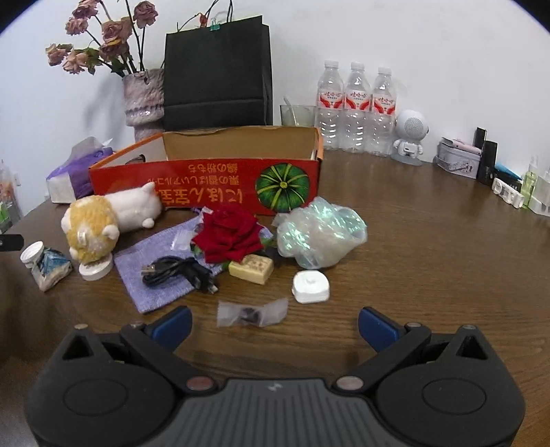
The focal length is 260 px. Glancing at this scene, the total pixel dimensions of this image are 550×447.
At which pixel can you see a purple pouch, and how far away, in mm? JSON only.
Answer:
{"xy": [151, 298], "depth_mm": 181}

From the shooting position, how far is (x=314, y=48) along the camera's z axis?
1.566 feet

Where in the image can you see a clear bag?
[320, 237]

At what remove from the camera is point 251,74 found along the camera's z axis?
1.472ft

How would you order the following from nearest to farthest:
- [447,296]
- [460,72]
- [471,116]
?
[447,296], [460,72], [471,116]

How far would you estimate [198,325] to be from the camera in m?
0.170

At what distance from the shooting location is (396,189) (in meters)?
0.379

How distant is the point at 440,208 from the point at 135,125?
706 mm

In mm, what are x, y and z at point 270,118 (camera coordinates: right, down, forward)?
(-14, -307, 552)

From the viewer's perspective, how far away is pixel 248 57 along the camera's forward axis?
1.401 feet

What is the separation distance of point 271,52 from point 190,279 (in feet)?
1.962

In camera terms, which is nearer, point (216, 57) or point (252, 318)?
point (252, 318)

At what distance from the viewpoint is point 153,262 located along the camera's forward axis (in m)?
0.208

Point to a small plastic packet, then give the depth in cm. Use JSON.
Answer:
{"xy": [252, 312], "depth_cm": 16.7}

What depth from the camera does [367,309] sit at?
123mm

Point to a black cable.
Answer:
[179, 272]

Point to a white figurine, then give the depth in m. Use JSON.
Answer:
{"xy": [409, 139], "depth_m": 0.509}

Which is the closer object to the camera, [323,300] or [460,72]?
[323,300]

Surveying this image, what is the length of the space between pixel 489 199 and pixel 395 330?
0.506 meters

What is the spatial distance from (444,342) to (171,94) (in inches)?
25.86

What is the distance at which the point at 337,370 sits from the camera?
141mm

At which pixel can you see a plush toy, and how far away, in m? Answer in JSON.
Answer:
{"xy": [100, 224], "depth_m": 0.188}

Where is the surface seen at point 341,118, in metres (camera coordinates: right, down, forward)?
(0.153, -0.301, 0.529)
